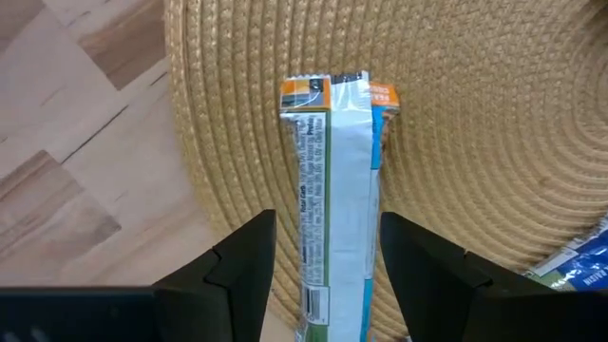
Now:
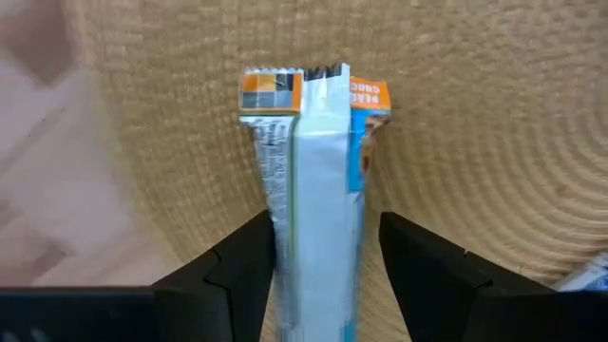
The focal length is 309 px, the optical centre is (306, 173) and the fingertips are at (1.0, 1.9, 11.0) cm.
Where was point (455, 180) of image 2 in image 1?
[456, 169]
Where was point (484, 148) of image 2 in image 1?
[480, 143]
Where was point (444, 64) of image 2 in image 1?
[450, 74]
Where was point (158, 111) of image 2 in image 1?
[220, 103]
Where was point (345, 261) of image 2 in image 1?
[368, 228]
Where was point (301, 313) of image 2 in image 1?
[328, 274]
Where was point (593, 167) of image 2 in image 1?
[569, 163]
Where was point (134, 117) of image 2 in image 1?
[202, 107]
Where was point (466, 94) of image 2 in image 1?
[467, 99]
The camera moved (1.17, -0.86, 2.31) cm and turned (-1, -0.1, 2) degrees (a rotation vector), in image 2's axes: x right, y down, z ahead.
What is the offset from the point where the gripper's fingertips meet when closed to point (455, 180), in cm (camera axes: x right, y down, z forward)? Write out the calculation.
Same point in image 1: (456, 169)
Lens distortion: small
Without the rotation = (456, 169) rotated by (1, 0.1, -2) degrees = (456, 158)
Disparity in y = 158 - 180 = -22 px
Pixels from centre = 158 - 173 = -15 px
Depth = (focal length * move down - pixels from centre * move ahead) / disparity = (309 * (-0.86) - (-15) * 2.31) / (-22) = (-265.74 - (-34.65)) / (-22) = -231.09 / (-22) = 10.5 cm
Right of the camera = (x - centre x) * depth / focal length = (455 - 306) * 10.5 / 309 = 5.1 cm
Down from the camera = (y - centre y) * depth / focal length = (180 - 173) * 10.5 / 309 = 0.2 cm
From the fingertips = (right, down, depth) - fingertips = (5.1, 0.2, 10.5) - (1.0, 1.9, 11.0) = (4.1, -1.7, -0.5) cm
Between the fingers? maybe
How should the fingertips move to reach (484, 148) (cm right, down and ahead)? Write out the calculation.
Same point in image 1: (480, 143)
Lens distortion: small
Without the rotation = (480, 143) rotated by (1, 0.1, -2) degrees = (480, 131)
Disparity in y = 131 - 148 = -17 px
Pixels from centre = 131 - 173 = -42 px
Depth = (focal length * move down - pixels from centre * move ahead) / disparity = (309 * (-0.86) - (-42) * 2.31) / (-17) = (-265.74 - (-97.02)) / (-17) = -168.72 / (-17) = 9.9 cm
Right of the camera = (x - centre x) * depth / focal length = (484 - 306) * 9.9 / 309 = 5.7 cm
Down from the camera = (y - centre y) * depth / focal length = (148 - 173) * 9.9 / 309 = -0.8 cm
From the fingertips = (right, down, depth) - fingertips = (5.7, -0.8, 9.9) - (1.0, 1.9, 11.0) = (4.7, -2.7, -1.1) cm
Between the fingers? no
